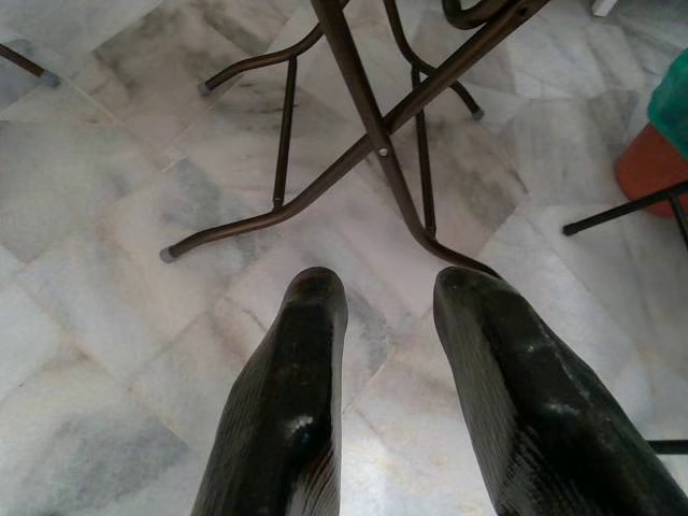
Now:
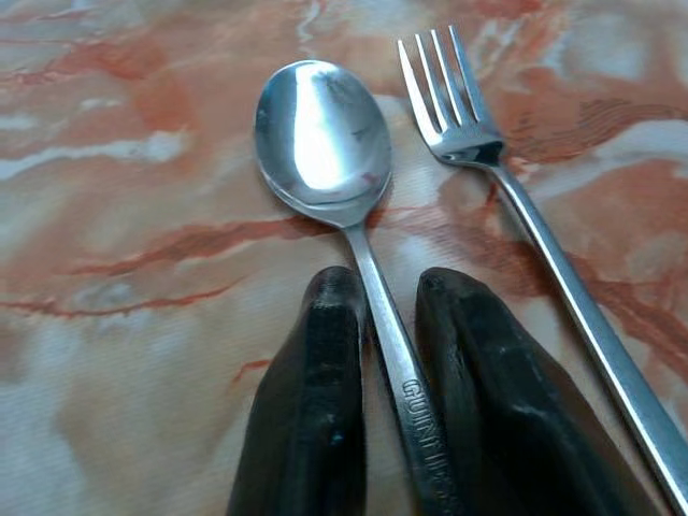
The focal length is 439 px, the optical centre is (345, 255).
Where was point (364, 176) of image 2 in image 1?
out of view
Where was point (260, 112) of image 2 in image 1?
out of view
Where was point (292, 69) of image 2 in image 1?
out of view
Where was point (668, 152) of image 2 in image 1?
out of view
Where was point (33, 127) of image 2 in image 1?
out of view
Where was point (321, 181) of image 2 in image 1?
out of view
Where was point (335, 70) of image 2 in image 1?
out of view
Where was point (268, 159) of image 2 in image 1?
out of view
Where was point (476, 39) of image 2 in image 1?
out of view
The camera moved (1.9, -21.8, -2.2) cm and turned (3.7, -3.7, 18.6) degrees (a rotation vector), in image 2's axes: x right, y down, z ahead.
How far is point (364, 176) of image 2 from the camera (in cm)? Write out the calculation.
Same point in image 1: out of view, so can't triangulate
Estimated depth ≈ 13.3 cm
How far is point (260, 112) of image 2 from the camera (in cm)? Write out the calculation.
Same point in image 1: out of view, so can't triangulate
Estimated depth ≈ 14.5 cm
